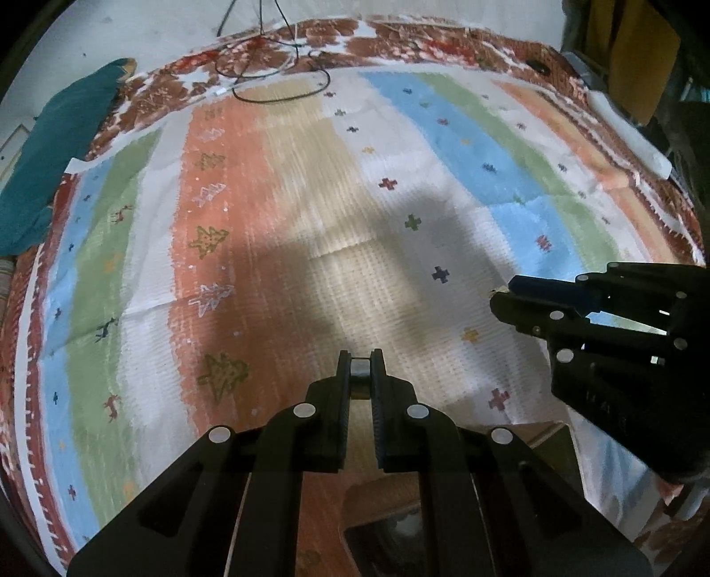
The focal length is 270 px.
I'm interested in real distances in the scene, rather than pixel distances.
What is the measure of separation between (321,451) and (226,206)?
0.848ft

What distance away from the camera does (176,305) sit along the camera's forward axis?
198 millimetres

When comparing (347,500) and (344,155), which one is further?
(344,155)

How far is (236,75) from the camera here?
0.395 m

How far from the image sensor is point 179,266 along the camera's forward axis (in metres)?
0.215

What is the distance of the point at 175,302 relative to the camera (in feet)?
0.653

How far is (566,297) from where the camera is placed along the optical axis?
11.3 centimetres

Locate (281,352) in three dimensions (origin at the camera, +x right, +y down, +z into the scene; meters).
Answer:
(-0.057, 0.043, 0.190)

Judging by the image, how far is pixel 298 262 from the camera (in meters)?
0.225

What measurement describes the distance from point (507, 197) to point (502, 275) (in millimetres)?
111

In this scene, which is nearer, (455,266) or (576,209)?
(455,266)

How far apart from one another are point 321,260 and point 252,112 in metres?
0.297

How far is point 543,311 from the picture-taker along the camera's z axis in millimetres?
109

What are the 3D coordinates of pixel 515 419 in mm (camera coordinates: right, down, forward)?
(123, 100, 174)

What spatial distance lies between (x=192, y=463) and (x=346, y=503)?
0.134 meters

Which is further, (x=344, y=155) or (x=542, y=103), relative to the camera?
(x=542, y=103)

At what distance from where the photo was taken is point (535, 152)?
32.7cm

